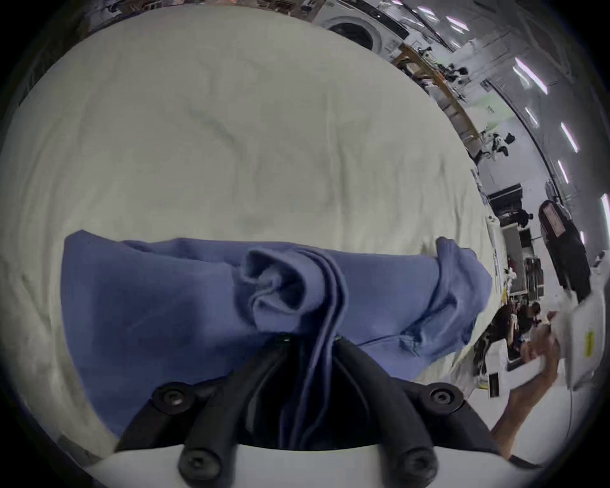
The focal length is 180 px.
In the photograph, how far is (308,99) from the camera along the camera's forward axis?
0.150m

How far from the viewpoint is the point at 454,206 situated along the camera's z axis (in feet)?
0.900

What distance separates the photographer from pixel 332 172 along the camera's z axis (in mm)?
142

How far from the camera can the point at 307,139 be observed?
0.449 feet

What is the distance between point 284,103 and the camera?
5.34 inches

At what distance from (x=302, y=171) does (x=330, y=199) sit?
3.1cm

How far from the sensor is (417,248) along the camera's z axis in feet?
0.606

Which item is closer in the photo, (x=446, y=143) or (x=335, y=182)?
(x=335, y=182)

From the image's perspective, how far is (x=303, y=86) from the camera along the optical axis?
152 millimetres

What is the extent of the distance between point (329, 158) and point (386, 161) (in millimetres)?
86

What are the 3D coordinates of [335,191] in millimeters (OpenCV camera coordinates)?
(24, -42, 139)

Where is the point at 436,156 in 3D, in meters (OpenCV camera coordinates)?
(0.278, -0.186, 0.289)

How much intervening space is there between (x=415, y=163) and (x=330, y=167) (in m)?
0.177

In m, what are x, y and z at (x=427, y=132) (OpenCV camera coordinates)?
(0.287, -0.263, 0.310)

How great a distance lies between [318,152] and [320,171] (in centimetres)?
1.9

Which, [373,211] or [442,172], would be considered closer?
[373,211]

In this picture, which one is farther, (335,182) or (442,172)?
(442,172)

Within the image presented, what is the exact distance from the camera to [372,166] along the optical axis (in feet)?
0.555

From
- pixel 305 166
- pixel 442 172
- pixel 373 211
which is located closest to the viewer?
pixel 305 166

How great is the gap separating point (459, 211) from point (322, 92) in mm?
345

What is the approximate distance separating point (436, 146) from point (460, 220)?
189 millimetres

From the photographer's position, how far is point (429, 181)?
234 millimetres

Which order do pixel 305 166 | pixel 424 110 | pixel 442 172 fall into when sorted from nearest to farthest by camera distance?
1. pixel 305 166
2. pixel 442 172
3. pixel 424 110
